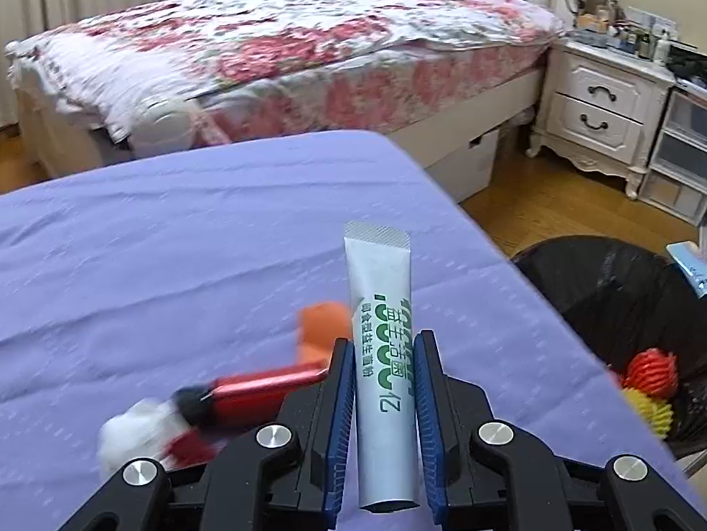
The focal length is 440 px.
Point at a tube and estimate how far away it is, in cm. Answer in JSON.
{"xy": [375, 250], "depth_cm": 14.1}
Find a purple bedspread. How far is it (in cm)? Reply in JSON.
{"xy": [72, 335], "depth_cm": 20.7}
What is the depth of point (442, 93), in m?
1.098
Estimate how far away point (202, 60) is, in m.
0.616
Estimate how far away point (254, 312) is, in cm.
23.8
